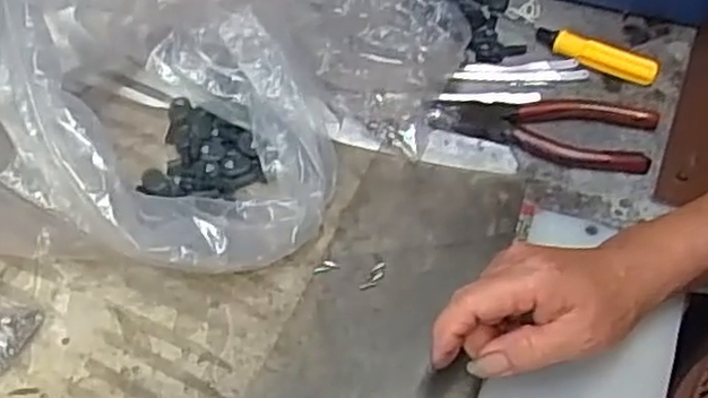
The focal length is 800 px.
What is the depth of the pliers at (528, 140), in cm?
51.5
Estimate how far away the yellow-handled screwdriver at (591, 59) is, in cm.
53.5
